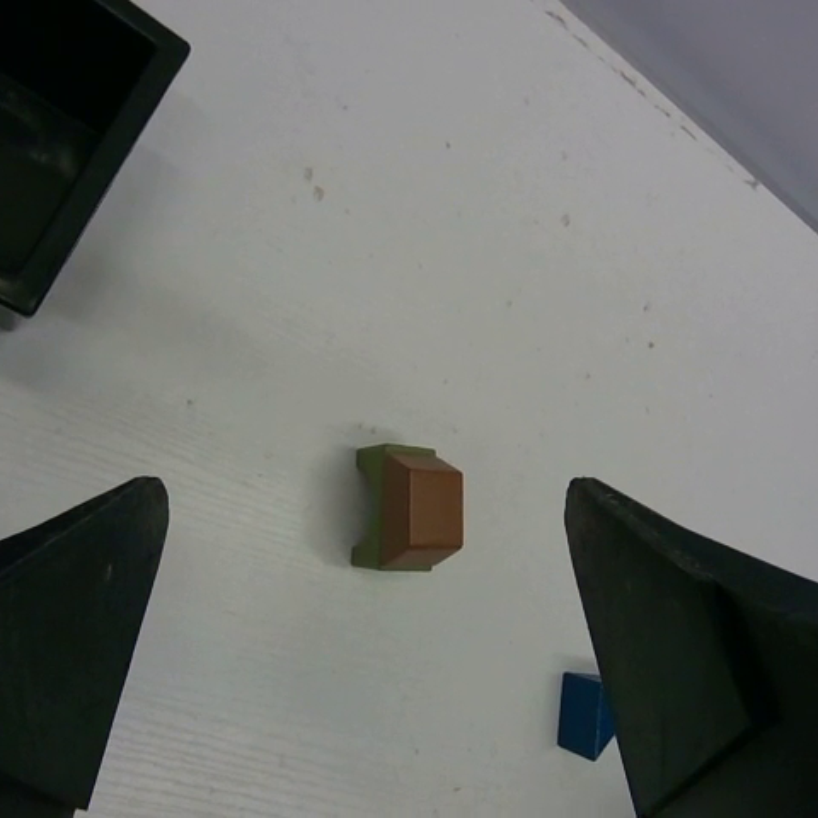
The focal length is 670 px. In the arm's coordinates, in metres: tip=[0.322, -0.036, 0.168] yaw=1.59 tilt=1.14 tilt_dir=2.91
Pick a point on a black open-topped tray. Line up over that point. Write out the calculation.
Black open-topped tray: pixel (7, 162)
Spot straight below the gripper: (186, 547)
Gap right in the image ≈ -0.088 m
Gap up in the image ≈ 0.156 m
Image right, in the arm's axes = (cos(yaw), sin(yaw)) = (cos(1.59), sin(1.59)) = (-0.019, 1.000)
Image up, in the arm's axes = (-sin(yaw), cos(yaw)) = (-1.000, -0.019)
Move = gap right × image right + gap up × image up = -0.088 × (-0.019, 1.000) + 0.156 × (-1.000, -0.019) = (-0.154, -0.091) m
Target = tip + move = (0.322, -0.036) + (-0.154, -0.091) = (0.168, -0.127) m
Distance to move = √((-0.154)² + (-0.091)²) = 0.179 m
Lined up before the move (within 0.02 m)? 0.179 ≥ 0.02, so no
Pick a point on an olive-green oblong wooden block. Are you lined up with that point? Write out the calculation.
Olive-green oblong wooden block: pixel (370, 459)
Spot straight below the gripper: (186, 547)
Gap right in the image ≈ 0.084 m
Gap up in the image ≈ 0.044 m
Image right, in the arm's axes = (cos(yaw), sin(yaw)) = (cos(1.59), sin(1.59)) = (-0.019, 1.000)
Image up, in the arm's axes = (-sin(yaw), cos(yaw)) = (-1.000, -0.019)
Move = gap right × image right + gap up × image up = 0.084 × (-0.019, 1.000) + 0.044 × (-1.000, -0.019) = (-0.046, 0.083) m
Target = tip + move = (0.322, -0.036) + (-0.046, 0.083) = (0.276, 0.047) m
Distance to move = √((-0.046)² + 0.083²) = 0.095 m
Lined up (within 0.02 m)? 0.095 ≥ 0.02, so no
